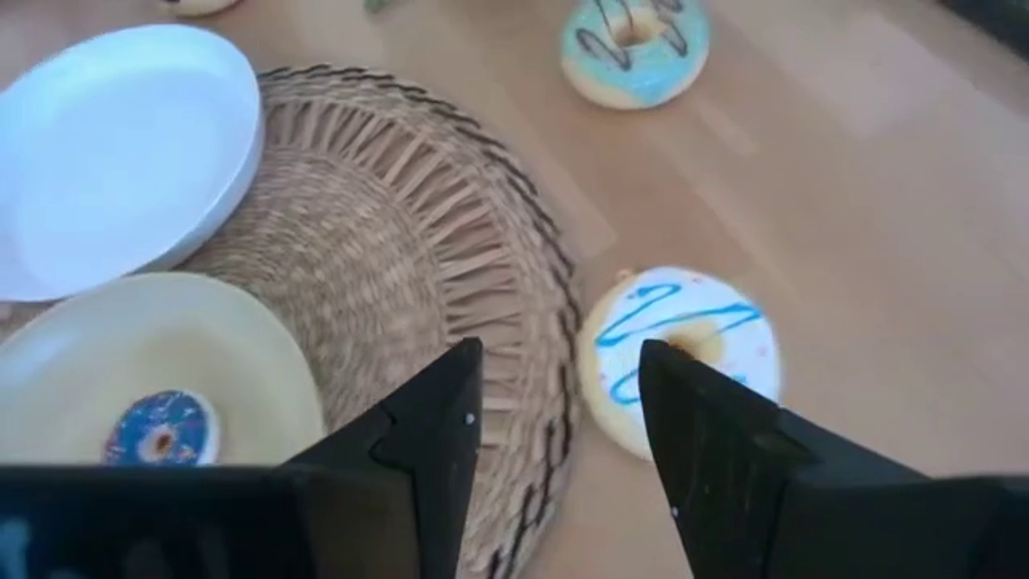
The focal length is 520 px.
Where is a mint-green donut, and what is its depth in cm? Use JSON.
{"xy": [634, 47], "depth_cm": 28.2}
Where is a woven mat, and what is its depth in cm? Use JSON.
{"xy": [417, 256], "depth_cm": 27.5}
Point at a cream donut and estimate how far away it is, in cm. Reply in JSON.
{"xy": [740, 344], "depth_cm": 21.0}
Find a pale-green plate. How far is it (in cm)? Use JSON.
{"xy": [241, 348], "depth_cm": 25.3}
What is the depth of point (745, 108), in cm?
29.0
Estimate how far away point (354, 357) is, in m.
0.256
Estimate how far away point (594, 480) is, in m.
0.225
